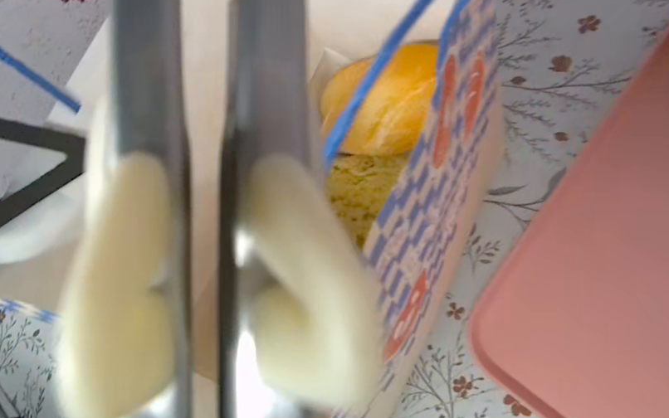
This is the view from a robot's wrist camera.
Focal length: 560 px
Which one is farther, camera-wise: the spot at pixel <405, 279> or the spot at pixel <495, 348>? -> I think the spot at pixel <495, 348>.
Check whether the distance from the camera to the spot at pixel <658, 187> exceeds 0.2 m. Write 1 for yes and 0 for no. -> 1
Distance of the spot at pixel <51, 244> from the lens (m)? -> Depth: 0.275 m.
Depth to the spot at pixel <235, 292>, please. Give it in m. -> About 0.060 m.
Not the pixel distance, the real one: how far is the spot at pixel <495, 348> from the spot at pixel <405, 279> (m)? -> 0.173 m
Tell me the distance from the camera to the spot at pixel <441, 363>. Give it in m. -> 0.449 m or so.
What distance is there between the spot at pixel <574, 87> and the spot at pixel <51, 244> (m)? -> They're about 0.416 m apart.
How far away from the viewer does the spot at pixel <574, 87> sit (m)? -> Maybe 0.494 m.
